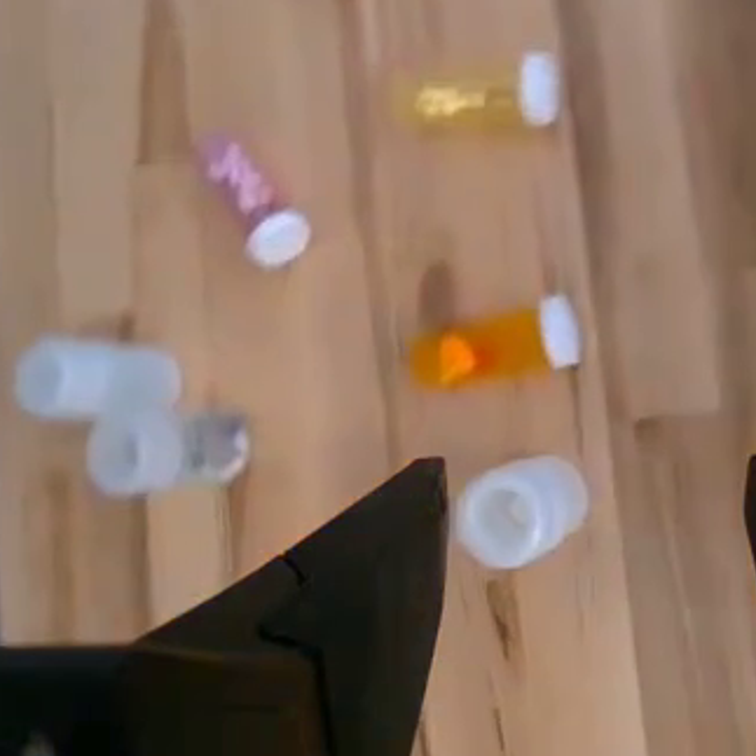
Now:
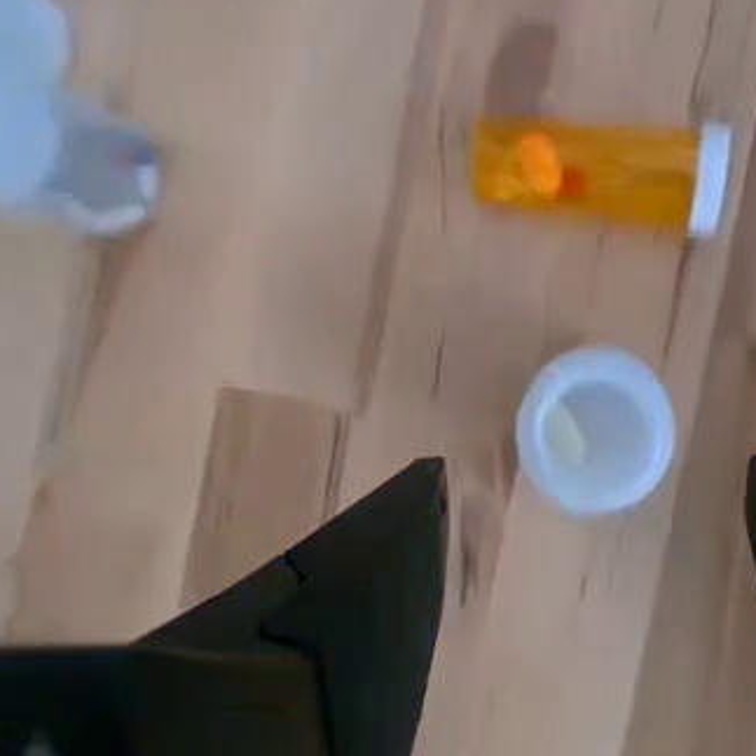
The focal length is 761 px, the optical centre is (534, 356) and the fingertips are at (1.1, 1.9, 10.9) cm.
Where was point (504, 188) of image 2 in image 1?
[445, 375]
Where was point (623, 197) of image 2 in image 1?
[517, 355]
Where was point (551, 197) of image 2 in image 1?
[472, 371]
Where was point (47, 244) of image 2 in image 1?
[197, 497]
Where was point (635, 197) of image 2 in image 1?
[523, 352]
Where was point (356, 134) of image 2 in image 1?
[352, 370]
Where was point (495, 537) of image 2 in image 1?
[513, 602]
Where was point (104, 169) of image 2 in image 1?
[216, 442]
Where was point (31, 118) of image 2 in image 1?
[166, 431]
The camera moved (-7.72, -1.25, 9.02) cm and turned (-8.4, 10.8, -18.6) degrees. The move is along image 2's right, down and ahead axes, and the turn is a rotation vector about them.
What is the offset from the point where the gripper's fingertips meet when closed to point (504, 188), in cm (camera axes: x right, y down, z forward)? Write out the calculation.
In image 1: (445, 375)
Lens distortion: small
Without the rotation = (445, 375) rotated by (8.4, -10.8, 18.6) degrees = (312, 208)
Parallax in x = 312 - 504 = -192 px
Pixels from centre = 312 - 534 = -222 px
Depth = (focal length × move right - pixels from centre × move ahead) / parallax = (761 × (-7.72) - (-222) × 9.02) / (-192) = (-5874.92 - (-2002.44)) / (-192) = -3872.48 / (-192) = 20.2 cm
Right of the camera = (x - centre x) × depth / focal length = (504 - 534) × 20.2 / 761 = -0.8 cm
Down from the camera = (y - centre y) × depth / focal length = (188 - 356) × 20.2 / 761 = -4.5 cm
Offset = (right, down, depth) - fingertips = (-0.8, -4.5, 20.2) - (1.1, 1.9, 10.9) = (-1.9, -6.4, 9.3) cm
Between the fingers? no
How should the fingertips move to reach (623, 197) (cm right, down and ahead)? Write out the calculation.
In image 1: (517, 355)
Lens distortion: small
Without the rotation = (517, 355) rotated by (8.4, -10.8, 18.6) degrees = (392, 214)
Parallax in x = 392 - 623 = -231 px
Pixels from centre = 392 - 534 = -142 px
Depth = (focal length × move right - pixels from centre × move ahead) / parallax = (761 × (-7.72) - (-142) × 9.02) / (-231) = (-5874.92 - (-1280.84)) / (-231) = -4594.08 / (-231) = 19.9 cm
Right of the camera = (x - centre x) × depth / focal length = (623 - 534) × 19.9 / 761 = 2.3 cm
Down from the camera = (y - centre y) × depth / focal length = (197 - 356) × 19.9 / 761 = -4.2 cm
Offset = (right, down, depth) - fingertips = (2.3, -4.2, 19.9) - (1.1, 1.9, 10.9) = (1.2, -6.1, 9.0) cm
Between the fingers? no
